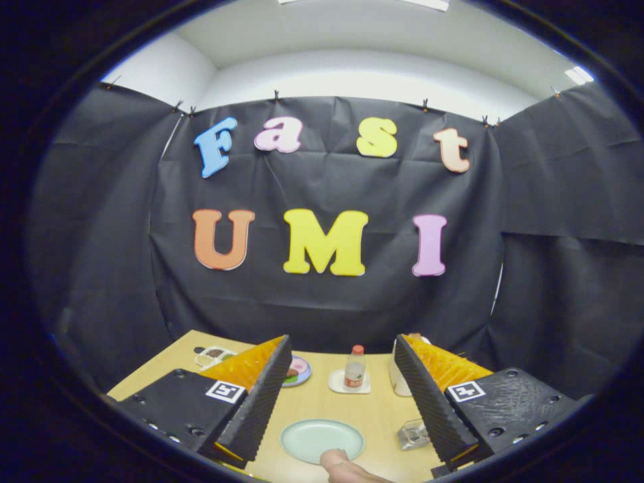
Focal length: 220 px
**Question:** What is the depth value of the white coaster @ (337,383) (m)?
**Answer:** 0.562m

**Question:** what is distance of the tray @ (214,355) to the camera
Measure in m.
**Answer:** 0.638m

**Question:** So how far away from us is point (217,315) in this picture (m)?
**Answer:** 0.888m

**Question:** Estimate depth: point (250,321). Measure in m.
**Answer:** 0.884m

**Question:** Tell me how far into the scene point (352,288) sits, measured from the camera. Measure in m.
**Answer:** 0.869m

